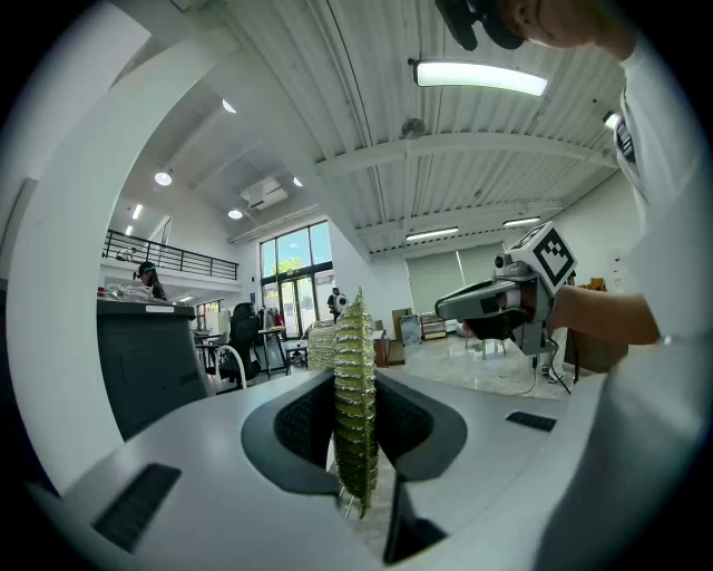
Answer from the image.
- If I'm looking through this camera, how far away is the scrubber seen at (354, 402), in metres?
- 0.083 metres.
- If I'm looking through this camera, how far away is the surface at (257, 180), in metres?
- 4.210 metres.
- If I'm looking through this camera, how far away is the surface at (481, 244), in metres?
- 4.354 metres.
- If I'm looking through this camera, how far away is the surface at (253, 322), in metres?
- 1.697 metres.
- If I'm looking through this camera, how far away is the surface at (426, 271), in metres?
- 4.733 metres.
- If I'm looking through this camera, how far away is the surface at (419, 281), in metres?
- 4.741 metres.
